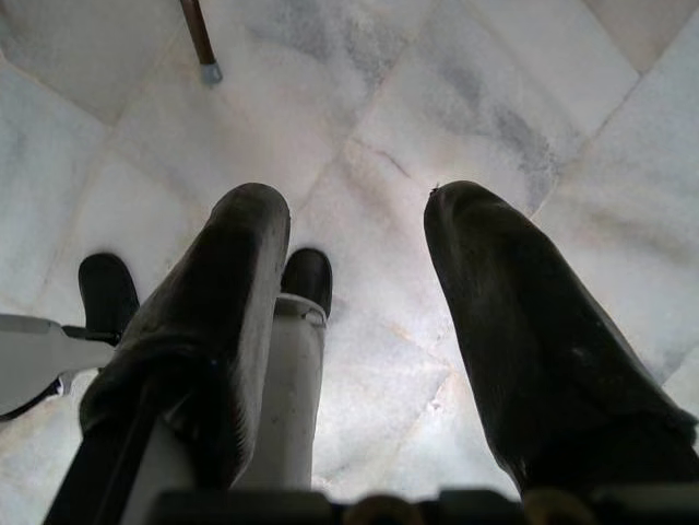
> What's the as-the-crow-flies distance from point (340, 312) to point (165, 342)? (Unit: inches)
About 22.4 in, straight-line.
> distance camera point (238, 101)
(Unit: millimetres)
The camera is 613 mm from point (238, 101).
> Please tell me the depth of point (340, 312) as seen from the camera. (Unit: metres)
I'd say 0.638 m.
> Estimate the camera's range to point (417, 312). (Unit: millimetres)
Close to 640 mm.
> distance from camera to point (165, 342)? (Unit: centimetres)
Estimated at 7.3 cm.
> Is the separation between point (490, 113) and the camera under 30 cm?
no
